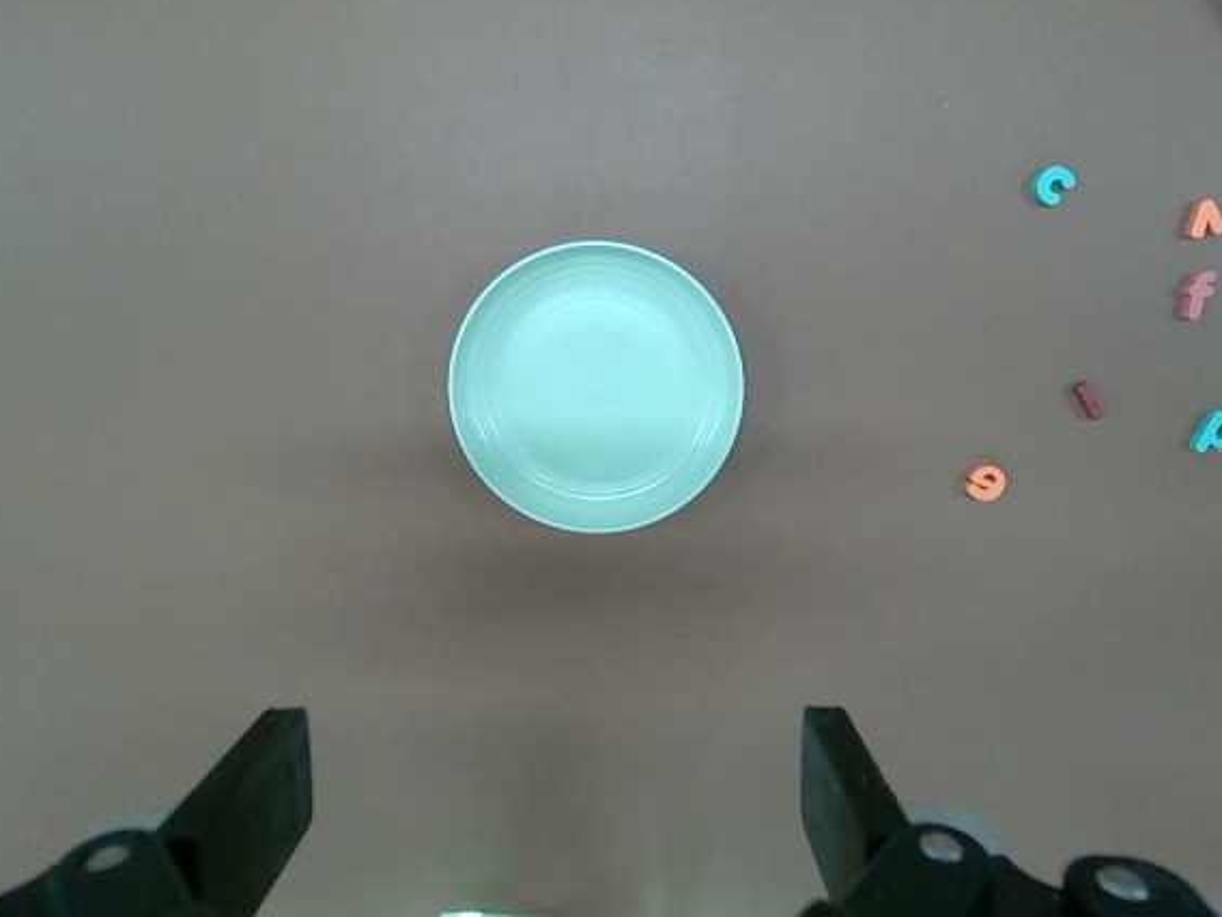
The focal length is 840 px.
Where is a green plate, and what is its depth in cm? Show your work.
Position in the image: (597, 367)
Edge pixels: (449, 403), (740, 371)
Apparent size = √((740 - 449)² + (403 - 371)²) = 293 px
Physical size ≈ 19.5 cm
Depth = focal length · physical size / apparent size = 840 · 19.5 / 293 = 55.9 cm
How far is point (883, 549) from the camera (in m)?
0.601
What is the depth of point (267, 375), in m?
0.581
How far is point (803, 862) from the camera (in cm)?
64.7
